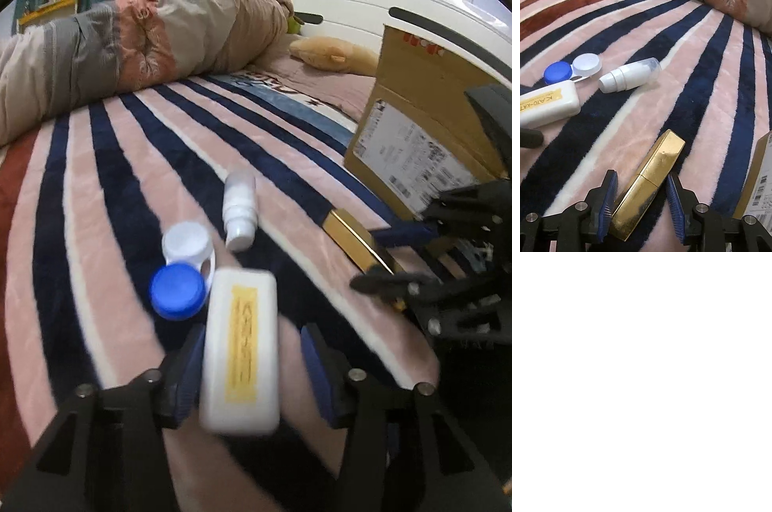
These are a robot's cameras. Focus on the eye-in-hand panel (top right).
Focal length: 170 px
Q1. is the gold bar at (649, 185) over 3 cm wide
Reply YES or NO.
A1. NO.

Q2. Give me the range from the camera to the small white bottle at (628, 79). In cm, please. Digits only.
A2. 15.0

